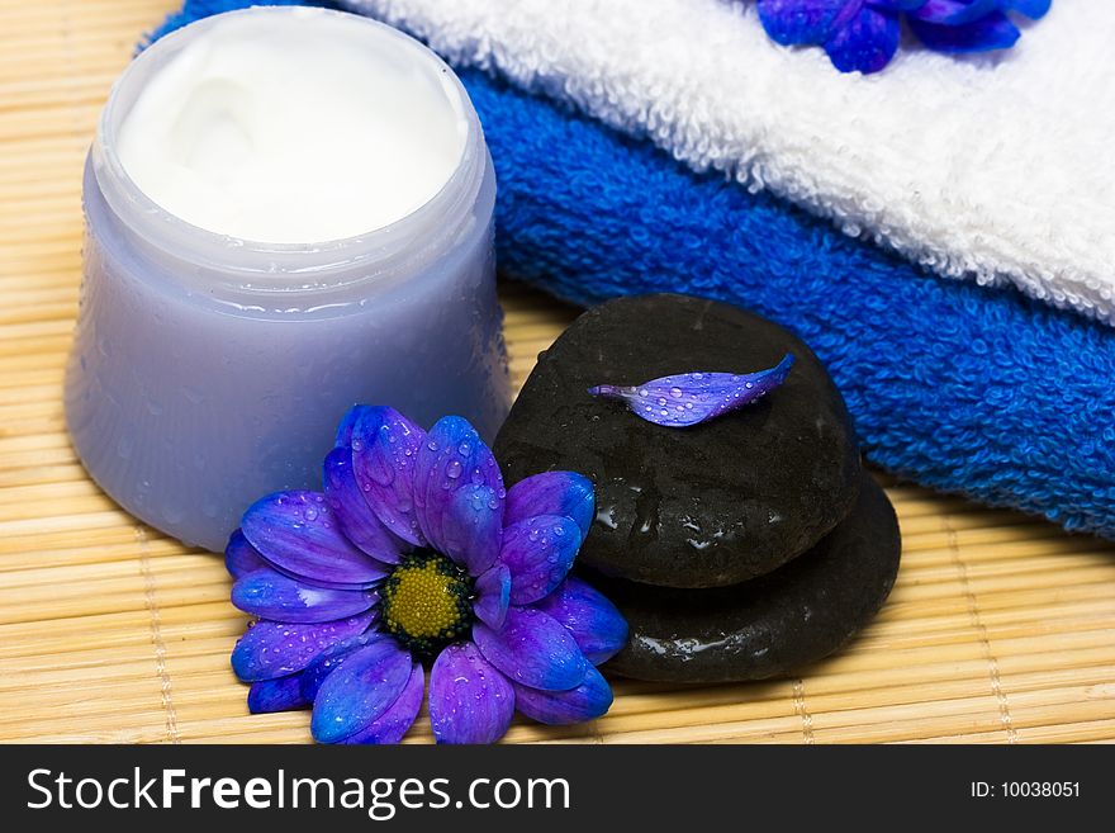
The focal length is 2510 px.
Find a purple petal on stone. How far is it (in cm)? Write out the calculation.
Position in the image: (694, 392)
Edges: (592, 392), (793, 361)
Span in the image = √((793 − 592)² + (392 − 361)²) = 203 px
Real span ≈ 3.1 cm
Depth = focal length × real span ÷ span in the image = 2510 × 3.1 ÷ 203 = 38.3 cm
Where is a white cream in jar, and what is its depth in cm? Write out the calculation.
Position in the image: (294, 131)
Edges: (119, 133), (466, 126)
Span in the image = √((466 − 119)² + (133 − 126)²) = 347 px
Real span ≈ 5.7 cm
Depth = focal length × real span ÷ span in the image = 2510 × 5.7 ÷ 347 = 41.2 cm
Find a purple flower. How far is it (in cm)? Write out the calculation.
Position in the image: (420, 592)
Edges: (226, 562), (625, 623)
Span in the image = √((625 − 226)² + (623 − 562)²) = 404 px
Real span ≈ 6.1 cm
Depth = focal length × real span ÷ span in the image = 2510 × 6.1 ÷ 404 = 37.9 cm
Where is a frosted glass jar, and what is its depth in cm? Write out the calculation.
Position in the image: (267, 331)
Edges: (66, 400), (492, 255)
Span in the image = √((492 − 66)² + (400 − 255)²) = 450 px
Real span ≈ 7.0 cm
Depth = focal length × real span ÷ span in the image = 2510 × 7.0 ÷ 450 = 39.0 cm
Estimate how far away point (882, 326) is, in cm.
41.2
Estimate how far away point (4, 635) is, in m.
0.401
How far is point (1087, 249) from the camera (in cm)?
39.2
